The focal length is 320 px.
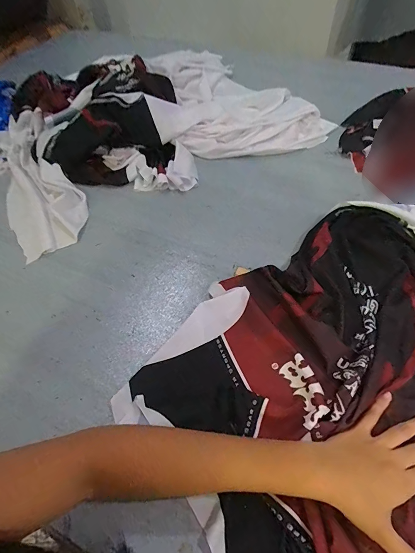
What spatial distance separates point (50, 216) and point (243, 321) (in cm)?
39.2

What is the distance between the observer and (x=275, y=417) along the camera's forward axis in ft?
1.15

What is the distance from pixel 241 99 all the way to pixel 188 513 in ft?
2.73

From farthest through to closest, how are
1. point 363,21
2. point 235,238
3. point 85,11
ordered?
point 363,21 → point 85,11 → point 235,238

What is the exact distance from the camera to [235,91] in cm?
81.0

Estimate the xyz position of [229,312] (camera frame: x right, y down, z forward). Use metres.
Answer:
(0.030, 0.049, 0.436)

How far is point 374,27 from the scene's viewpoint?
5.435ft

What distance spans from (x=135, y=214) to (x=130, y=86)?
31.7cm

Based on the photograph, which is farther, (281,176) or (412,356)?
(281,176)

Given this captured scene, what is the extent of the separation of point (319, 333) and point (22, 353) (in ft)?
1.29

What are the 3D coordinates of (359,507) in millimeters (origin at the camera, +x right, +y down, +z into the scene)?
(133, 203, 279)

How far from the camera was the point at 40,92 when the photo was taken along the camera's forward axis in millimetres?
687

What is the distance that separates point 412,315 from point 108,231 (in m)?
0.48

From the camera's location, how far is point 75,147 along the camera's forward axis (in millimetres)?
648

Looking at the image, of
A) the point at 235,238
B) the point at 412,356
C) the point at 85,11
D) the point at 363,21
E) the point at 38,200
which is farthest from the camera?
the point at 363,21

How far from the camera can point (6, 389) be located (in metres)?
0.40

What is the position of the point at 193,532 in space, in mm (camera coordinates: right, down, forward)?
(-14, 244, 303)

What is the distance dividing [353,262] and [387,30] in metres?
1.81

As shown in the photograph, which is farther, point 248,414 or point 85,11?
point 85,11

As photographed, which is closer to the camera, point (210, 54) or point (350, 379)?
point (350, 379)

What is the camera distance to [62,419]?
0.38 m

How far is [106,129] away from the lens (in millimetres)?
640

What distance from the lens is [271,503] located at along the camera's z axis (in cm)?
30.4
